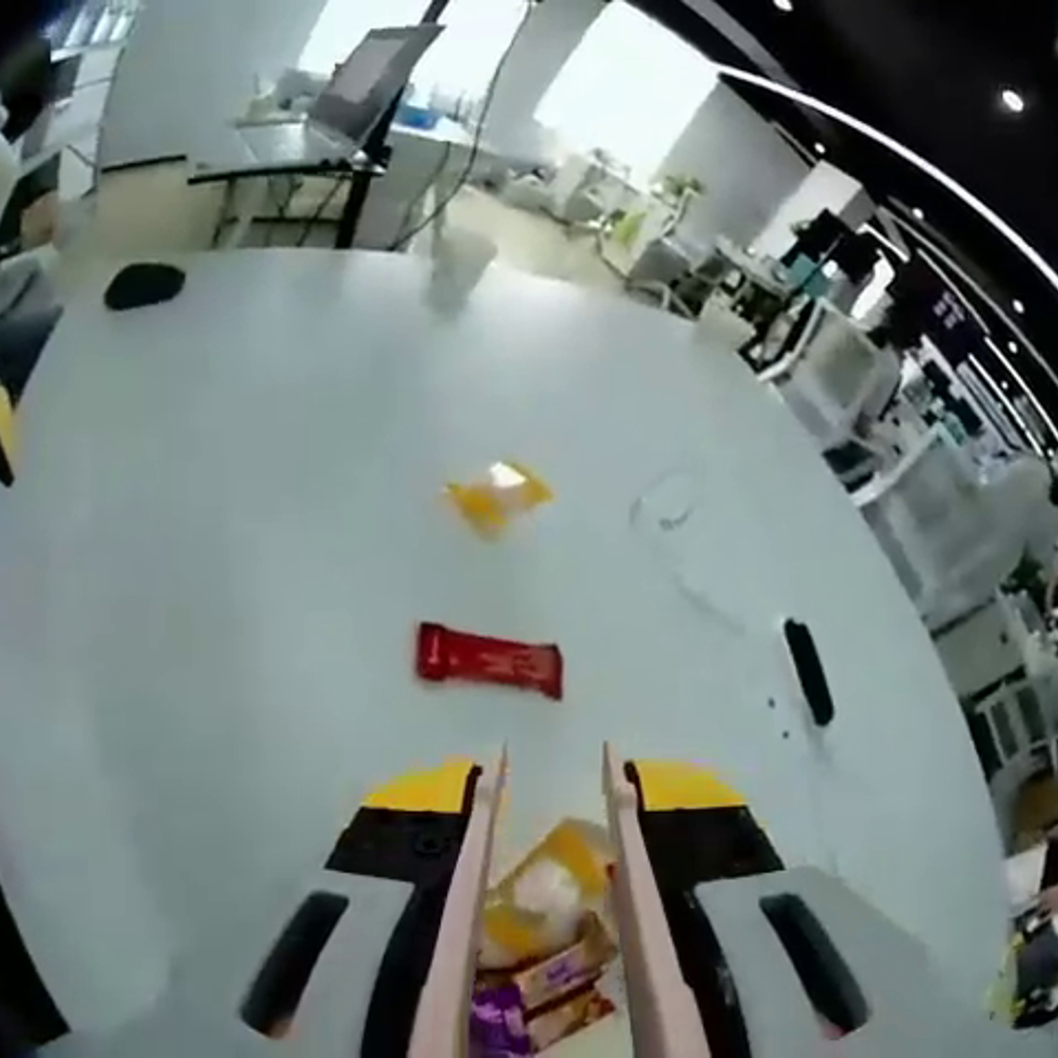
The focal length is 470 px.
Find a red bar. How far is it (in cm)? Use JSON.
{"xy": [490, 657], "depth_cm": 28.1}
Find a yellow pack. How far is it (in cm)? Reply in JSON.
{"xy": [499, 497], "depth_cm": 34.4}
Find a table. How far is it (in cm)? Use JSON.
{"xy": [173, 549], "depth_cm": 22.4}
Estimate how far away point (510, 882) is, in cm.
20.1
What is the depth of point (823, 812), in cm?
33.9
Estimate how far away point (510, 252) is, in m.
2.66
